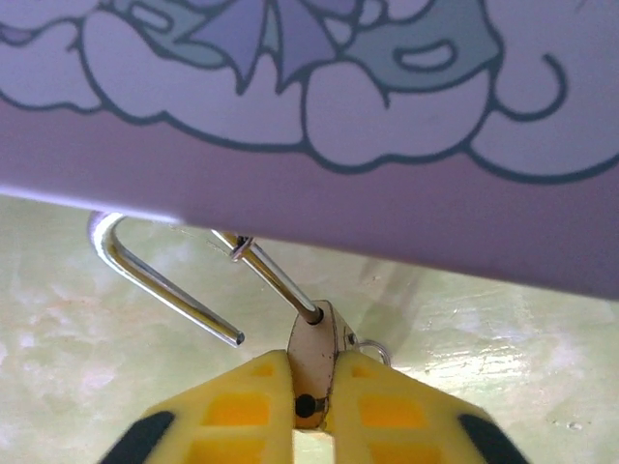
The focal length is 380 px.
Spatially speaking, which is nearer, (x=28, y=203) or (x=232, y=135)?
(x=232, y=135)

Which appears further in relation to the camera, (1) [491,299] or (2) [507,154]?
(1) [491,299]

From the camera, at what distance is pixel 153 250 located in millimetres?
124

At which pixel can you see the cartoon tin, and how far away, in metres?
(319, 193), 0.044 metres

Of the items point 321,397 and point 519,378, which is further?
point 519,378

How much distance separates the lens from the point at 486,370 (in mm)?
118

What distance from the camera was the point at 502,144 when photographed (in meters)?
0.042

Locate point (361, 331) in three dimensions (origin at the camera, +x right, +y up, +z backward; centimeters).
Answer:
(1.6, -3.1, -12.0)

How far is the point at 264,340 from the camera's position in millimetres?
124

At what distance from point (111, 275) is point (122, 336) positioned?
0.021 meters

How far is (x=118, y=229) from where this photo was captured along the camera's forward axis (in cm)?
12.4

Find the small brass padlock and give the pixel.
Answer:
(315,333)

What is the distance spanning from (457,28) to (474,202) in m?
0.019

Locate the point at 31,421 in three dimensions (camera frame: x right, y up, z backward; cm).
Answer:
(-10.0, -6.8, -13.5)

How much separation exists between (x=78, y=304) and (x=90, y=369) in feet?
0.076

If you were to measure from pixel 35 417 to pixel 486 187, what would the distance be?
0.544 feet

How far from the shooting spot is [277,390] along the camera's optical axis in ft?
0.231

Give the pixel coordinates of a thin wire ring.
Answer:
(373,350)

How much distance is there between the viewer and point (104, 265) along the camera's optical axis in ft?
0.413

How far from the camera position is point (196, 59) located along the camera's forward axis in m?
0.042
